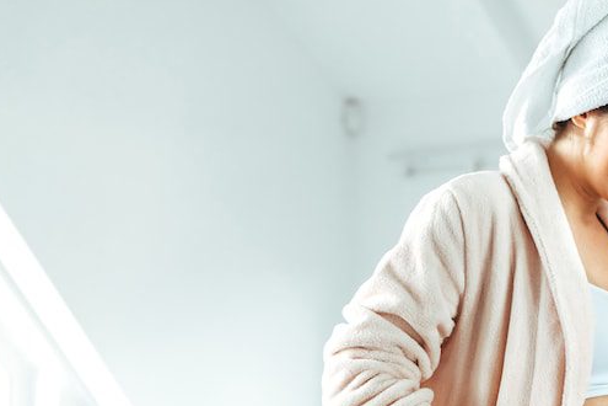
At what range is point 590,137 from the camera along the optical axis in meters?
1.29

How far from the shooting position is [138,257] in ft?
8.25

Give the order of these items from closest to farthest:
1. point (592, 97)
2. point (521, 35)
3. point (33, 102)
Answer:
point (592, 97) → point (33, 102) → point (521, 35)

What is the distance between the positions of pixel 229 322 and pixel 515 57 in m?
0.96

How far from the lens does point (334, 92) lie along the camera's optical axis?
311cm

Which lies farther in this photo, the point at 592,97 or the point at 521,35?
the point at 521,35

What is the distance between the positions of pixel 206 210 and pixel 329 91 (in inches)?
23.7

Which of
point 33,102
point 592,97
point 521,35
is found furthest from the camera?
point 521,35

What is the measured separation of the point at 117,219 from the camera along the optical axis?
247 centimetres

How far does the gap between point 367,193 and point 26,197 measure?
1.13 metres

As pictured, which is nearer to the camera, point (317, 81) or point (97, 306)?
point (97, 306)

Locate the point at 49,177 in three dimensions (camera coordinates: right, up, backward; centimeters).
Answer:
(-53, 5, -231)

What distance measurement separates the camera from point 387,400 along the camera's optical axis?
3.76 feet

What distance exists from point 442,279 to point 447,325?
0.05 metres

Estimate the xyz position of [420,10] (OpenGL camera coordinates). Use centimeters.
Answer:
(29, 47, -273)

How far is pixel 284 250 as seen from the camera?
2.92 meters

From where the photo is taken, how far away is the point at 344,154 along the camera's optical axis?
313 cm

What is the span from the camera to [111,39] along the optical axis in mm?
2459

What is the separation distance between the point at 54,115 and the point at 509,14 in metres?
1.09

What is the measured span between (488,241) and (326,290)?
1.80m

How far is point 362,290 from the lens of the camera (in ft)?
4.05

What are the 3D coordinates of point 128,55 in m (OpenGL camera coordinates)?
(-0.39, 0.33, -2.50)

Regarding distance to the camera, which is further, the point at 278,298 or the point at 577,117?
the point at 278,298
